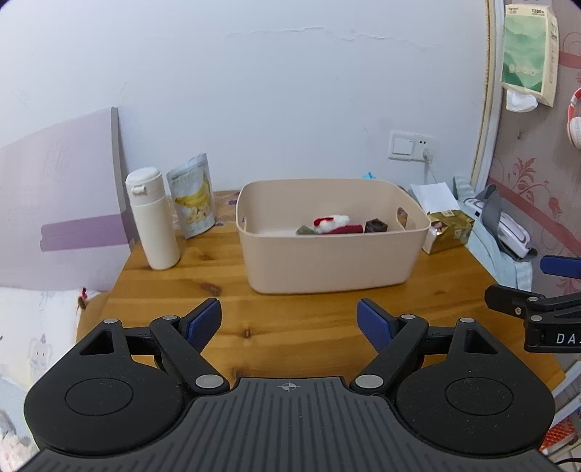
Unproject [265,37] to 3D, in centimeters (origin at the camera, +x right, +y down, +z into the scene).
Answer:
(-6.1, -50.8, 54.7)

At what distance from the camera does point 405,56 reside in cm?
60.3

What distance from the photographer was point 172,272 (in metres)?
0.46

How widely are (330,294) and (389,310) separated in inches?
3.81

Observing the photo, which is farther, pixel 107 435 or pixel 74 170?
pixel 74 170

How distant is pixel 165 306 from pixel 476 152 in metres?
1.07

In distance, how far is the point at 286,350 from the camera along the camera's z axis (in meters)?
0.33

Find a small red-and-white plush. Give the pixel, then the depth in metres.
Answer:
[332,224], 0.504 metres

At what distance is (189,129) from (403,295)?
643mm

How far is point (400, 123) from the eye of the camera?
0.72 m

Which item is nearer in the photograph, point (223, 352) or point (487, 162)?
point (223, 352)

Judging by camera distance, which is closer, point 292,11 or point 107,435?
point 107,435

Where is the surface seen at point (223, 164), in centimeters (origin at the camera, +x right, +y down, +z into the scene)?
(-18.3, -20.4, 72.0)

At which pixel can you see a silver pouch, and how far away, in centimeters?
(194, 196), 53.2 centimeters

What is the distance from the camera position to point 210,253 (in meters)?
0.50

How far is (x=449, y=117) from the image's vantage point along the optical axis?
719 mm

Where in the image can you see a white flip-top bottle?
(153, 218)

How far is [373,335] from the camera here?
11.5 cm

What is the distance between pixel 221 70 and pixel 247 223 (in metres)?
0.42

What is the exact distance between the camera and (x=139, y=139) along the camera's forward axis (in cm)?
63.5

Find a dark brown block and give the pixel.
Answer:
(376,226)

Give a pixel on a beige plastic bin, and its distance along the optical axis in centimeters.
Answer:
(329, 254), 35.8 centimeters
